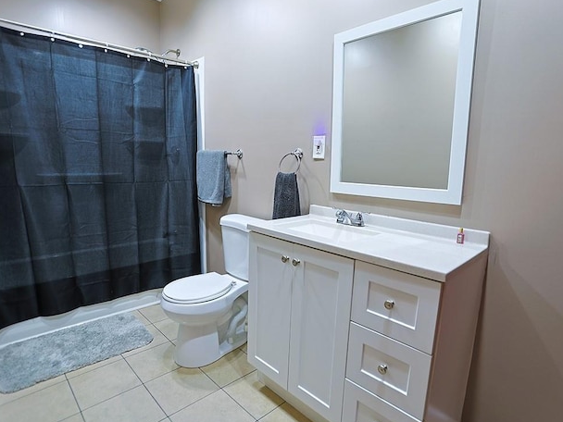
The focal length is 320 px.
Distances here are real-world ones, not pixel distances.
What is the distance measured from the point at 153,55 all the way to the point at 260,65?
0.87m

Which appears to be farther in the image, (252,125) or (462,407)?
(252,125)

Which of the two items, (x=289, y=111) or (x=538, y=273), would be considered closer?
(x=538, y=273)

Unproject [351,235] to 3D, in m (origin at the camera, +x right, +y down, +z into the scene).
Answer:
(0.33, 0.12, 1.53)

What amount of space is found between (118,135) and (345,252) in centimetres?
191

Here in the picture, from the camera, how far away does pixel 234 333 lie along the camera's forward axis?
2.11 m

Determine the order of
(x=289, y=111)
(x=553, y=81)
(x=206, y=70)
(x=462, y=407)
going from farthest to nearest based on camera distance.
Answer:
(x=206, y=70) > (x=289, y=111) > (x=462, y=407) > (x=553, y=81)

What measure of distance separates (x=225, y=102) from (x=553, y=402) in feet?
7.88

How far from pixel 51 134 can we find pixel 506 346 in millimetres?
2681

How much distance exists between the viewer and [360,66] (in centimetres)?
161

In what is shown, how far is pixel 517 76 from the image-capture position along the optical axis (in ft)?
3.89

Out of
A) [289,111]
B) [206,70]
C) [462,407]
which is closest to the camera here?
[462,407]

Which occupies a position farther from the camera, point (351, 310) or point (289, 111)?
point (289, 111)

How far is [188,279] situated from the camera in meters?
2.02

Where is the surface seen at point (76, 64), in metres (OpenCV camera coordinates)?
(-1.32, -0.95, 2.07)

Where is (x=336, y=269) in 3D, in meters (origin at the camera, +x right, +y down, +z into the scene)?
(0.21, 0.23, 1.25)

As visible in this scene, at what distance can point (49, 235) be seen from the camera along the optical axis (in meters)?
2.11

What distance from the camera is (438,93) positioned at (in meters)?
1.38

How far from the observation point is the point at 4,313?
6.57 feet

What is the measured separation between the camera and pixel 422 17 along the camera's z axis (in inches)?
54.2

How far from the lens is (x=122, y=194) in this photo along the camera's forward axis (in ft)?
7.75

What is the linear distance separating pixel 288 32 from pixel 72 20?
1789 millimetres

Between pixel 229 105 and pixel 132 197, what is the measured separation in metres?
0.99
